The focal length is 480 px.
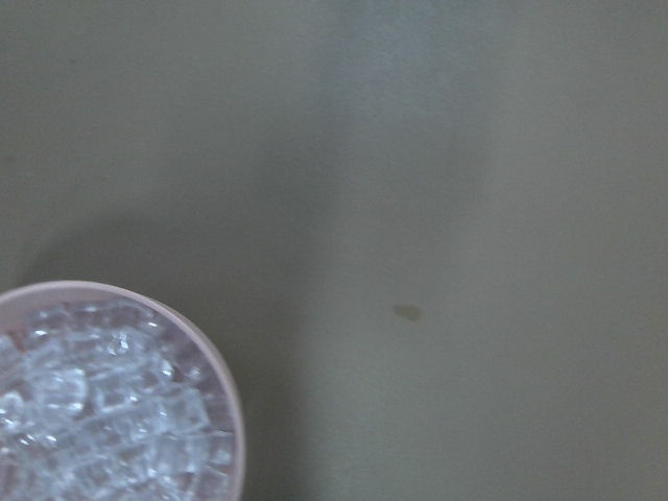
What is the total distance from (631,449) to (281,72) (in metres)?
0.396

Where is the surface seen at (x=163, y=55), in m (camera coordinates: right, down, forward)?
(-0.133, -0.150, 0.374)

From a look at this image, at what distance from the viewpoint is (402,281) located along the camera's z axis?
0.371 meters

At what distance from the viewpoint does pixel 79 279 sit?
370mm

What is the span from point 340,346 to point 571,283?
184 millimetres

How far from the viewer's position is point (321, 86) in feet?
1.225

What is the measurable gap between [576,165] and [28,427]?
426mm

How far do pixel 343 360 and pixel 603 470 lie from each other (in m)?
0.216

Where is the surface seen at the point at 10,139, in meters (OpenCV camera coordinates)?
(-0.251, -0.085, 0.372)

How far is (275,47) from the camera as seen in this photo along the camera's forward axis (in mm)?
374

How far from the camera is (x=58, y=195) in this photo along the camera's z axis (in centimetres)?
37.1

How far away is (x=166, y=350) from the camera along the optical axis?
31.1cm

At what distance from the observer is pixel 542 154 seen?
1.221 ft

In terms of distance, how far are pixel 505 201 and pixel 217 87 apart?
23.9 cm

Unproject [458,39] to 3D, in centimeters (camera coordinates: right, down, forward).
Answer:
(9.6, -16.3, 37.4)

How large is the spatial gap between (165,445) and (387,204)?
0.228 metres

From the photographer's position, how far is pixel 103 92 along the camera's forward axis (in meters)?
0.373

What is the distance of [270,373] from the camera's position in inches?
14.56
